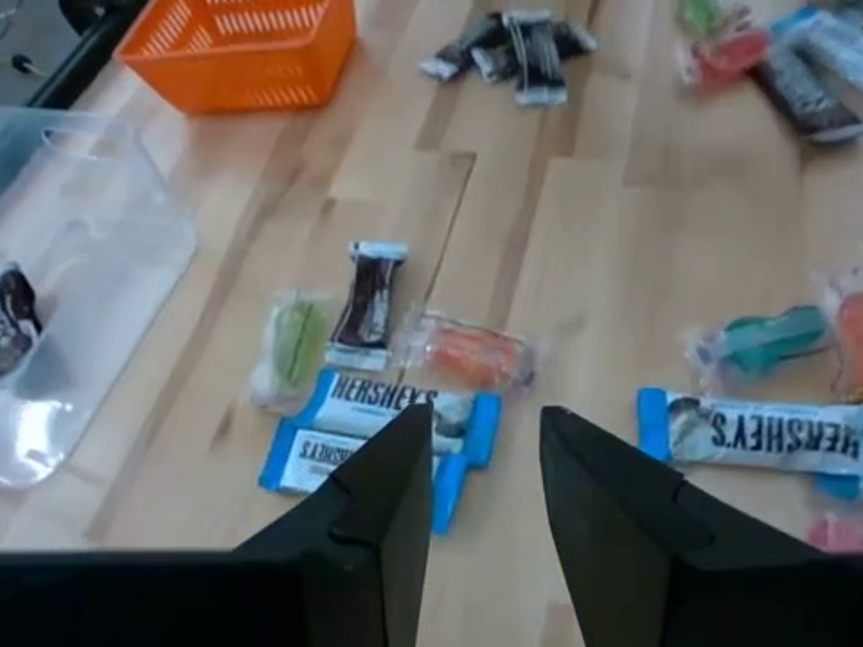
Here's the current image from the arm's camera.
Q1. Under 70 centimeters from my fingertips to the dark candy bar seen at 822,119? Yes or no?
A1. Yes

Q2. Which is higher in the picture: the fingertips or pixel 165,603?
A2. The fingertips

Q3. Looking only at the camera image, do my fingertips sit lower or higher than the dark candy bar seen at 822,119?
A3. Lower

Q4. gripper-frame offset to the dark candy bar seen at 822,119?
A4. Right 19.3 centimeters / up 5.5 centimeters / forward 22.7 centimeters

